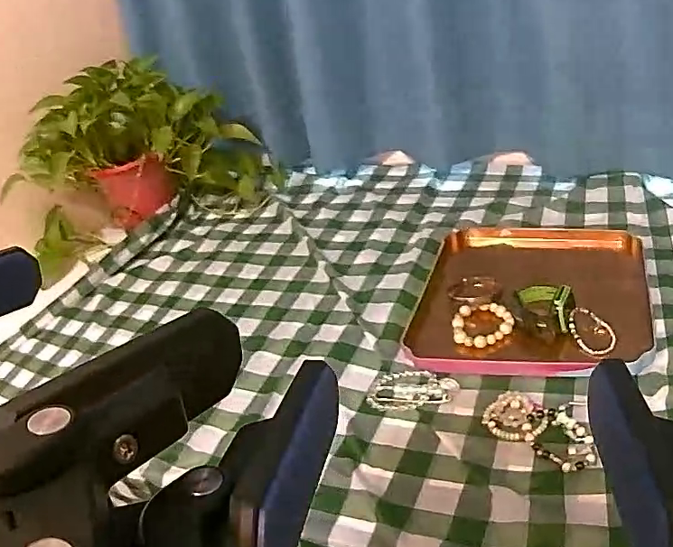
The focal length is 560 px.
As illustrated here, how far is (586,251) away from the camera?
63.2 centimetres

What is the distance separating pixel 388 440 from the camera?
46.7cm

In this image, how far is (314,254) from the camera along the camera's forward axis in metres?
0.744

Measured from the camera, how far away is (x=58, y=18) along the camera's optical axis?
0.869 metres

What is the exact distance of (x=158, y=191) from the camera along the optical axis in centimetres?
91.6

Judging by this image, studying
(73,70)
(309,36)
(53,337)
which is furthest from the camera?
(73,70)

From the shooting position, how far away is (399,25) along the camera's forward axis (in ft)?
2.594

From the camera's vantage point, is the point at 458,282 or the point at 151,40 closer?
the point at 458,282

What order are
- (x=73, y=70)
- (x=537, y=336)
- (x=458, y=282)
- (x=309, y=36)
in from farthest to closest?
1. (x=73, y=70)
2. (x=309, y=36)
3. (x=458, y=282)
4. (x=537, y=336)

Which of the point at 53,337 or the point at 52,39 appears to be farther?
the point at 52,39

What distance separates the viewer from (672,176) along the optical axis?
0.682 meters

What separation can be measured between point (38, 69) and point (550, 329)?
36.71 inches

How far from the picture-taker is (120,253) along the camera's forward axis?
861 mm

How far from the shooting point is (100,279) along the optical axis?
0.829 meters

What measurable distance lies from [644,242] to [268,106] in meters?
0.646

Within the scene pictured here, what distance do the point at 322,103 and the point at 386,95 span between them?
0.349 ft

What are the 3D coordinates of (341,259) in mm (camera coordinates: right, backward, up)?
(7, -741, 18)

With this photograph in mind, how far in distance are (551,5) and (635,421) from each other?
0.706 m

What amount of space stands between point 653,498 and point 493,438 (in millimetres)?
390

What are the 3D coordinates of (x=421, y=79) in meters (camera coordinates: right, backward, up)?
(0.124, -0.810, 0.297)

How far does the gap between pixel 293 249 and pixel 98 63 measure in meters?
0.592

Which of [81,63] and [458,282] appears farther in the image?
[81,63]

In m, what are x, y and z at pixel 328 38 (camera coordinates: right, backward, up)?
(-0.025, -0.838, 0.373)
